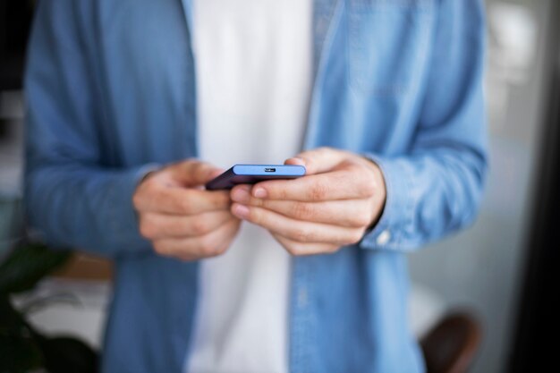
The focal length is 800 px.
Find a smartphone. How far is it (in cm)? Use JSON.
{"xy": [254, 174], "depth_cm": 70.8}
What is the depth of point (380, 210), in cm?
85.6
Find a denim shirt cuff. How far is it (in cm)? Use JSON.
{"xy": [393, 205], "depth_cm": 85.1}
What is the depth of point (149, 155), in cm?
96.1
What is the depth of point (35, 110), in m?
0.97
